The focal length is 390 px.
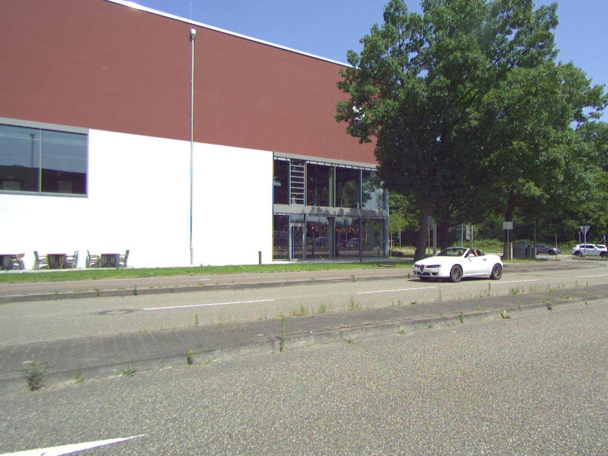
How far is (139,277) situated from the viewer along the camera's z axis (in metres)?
14.3

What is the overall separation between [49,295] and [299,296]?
7.02m

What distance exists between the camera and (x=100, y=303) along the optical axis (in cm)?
961

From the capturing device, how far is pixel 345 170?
33358 mm

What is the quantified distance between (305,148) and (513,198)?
24152 mm

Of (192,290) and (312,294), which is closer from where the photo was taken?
(312,294)

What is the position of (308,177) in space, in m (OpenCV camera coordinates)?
(0.45, -4.18, 33.94)

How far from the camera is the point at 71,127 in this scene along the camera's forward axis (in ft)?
70.6

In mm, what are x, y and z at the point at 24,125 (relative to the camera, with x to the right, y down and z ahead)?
(-14035, -4974, 20653)

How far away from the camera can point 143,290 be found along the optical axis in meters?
12.2

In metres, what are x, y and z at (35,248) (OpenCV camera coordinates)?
(-13.59, 1.02, 20.76)

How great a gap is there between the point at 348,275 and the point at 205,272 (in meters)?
5.75

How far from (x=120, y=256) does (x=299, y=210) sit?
11.5 meters

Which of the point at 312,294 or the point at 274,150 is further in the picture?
the point at 274,150

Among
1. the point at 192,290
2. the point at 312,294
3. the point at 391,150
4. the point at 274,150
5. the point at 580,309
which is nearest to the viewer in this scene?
the point at 580,309

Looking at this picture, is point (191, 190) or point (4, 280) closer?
point (4, 280)

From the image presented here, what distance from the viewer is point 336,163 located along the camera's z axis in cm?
2923

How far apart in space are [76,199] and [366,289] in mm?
17424

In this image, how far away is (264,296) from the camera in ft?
33.1

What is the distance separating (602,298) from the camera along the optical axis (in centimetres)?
851

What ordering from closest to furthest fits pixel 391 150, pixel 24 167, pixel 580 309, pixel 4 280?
1. pixel 580 309
2. pixel 4 280
3. pixel 391 150
4. pixel 24 167

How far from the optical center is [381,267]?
18.9 meters

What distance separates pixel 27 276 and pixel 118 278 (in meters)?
2.96
